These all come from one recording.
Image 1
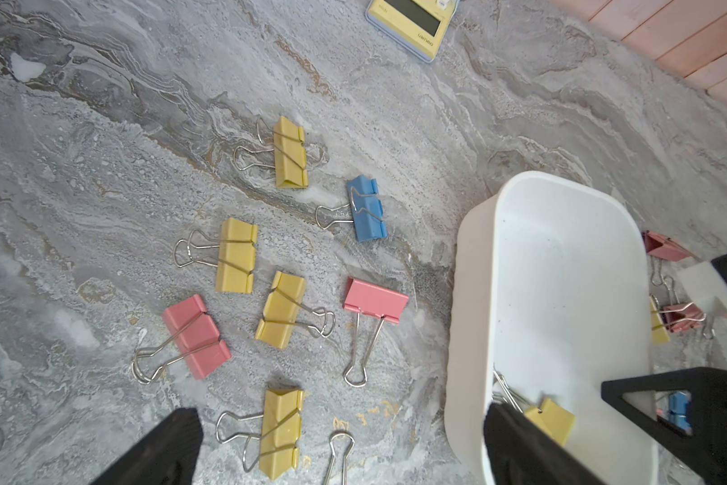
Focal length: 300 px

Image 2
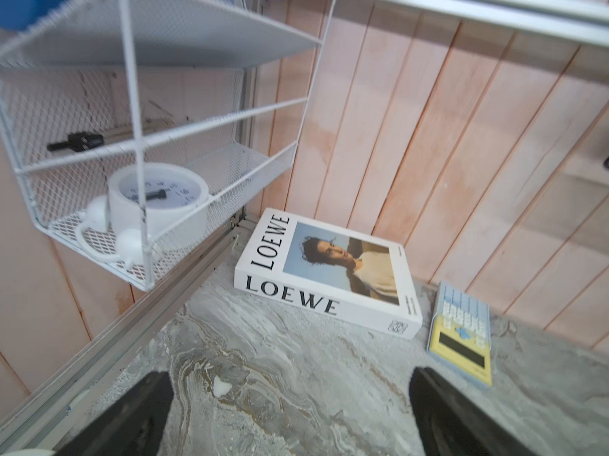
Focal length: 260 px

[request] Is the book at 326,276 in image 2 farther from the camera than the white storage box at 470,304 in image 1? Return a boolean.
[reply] true
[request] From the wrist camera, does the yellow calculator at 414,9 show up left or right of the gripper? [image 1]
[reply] right
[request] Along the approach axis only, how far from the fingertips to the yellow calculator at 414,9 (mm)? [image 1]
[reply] 300mm
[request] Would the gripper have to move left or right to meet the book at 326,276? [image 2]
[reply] right
